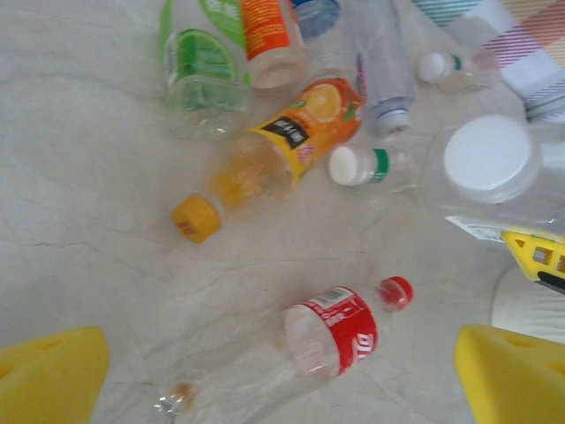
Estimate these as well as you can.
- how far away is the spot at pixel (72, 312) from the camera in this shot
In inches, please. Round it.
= 8
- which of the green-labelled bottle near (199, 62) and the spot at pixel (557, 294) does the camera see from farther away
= spot at pixel (557, 294)
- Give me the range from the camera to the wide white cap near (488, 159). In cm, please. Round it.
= 16
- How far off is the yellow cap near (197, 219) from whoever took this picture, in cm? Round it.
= 22
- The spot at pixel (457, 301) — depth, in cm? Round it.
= 45
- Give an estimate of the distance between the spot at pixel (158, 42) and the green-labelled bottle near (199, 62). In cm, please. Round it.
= 7
